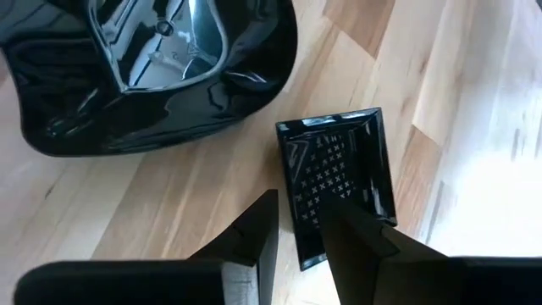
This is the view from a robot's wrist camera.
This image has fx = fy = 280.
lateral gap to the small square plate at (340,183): 2.1 cm right
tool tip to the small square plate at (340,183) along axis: 2.5 cm
